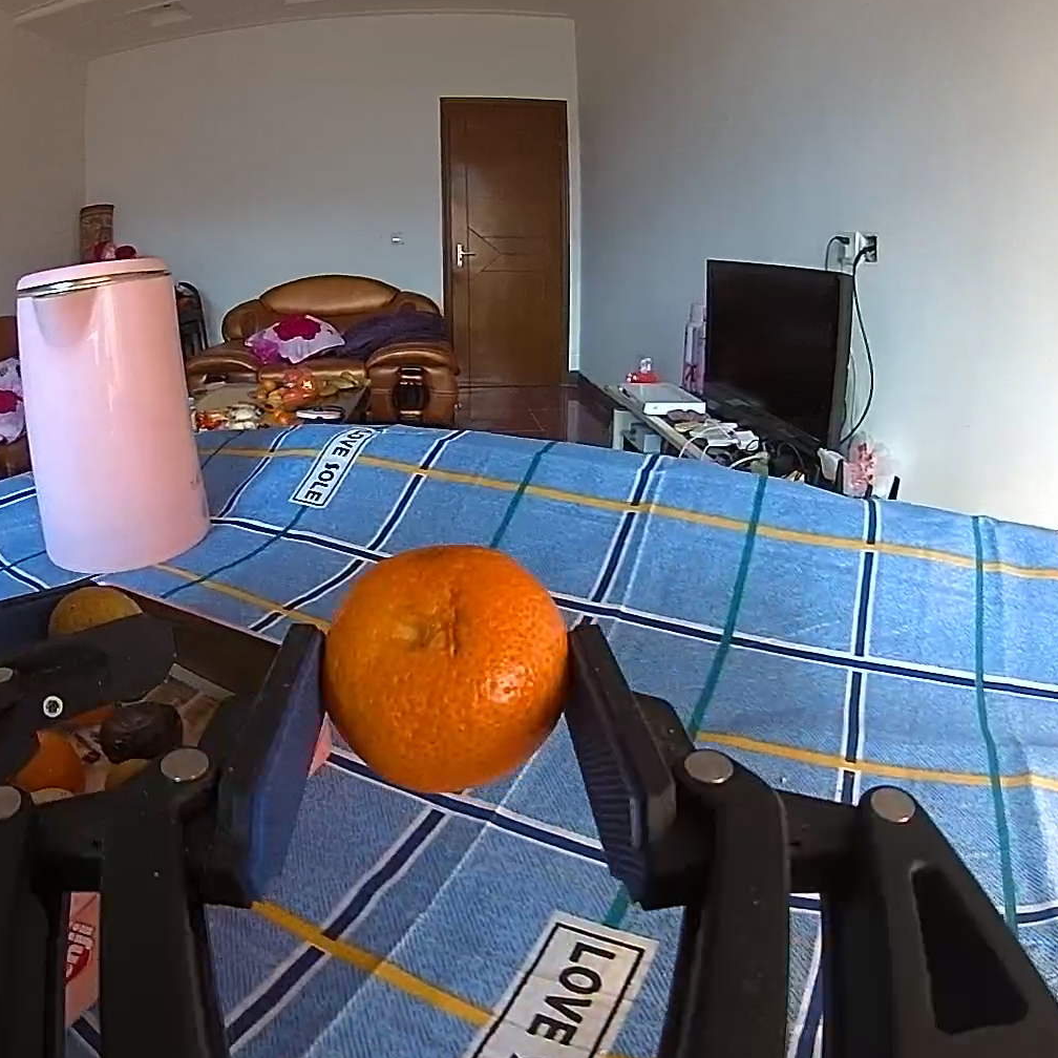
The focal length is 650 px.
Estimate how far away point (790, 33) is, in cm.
142.4
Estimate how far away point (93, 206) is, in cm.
384.2
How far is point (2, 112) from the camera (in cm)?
276.4
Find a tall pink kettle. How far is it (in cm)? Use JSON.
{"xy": [114, 459], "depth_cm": 40.3}
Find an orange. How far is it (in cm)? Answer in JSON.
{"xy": [446, 643], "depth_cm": 10.1}
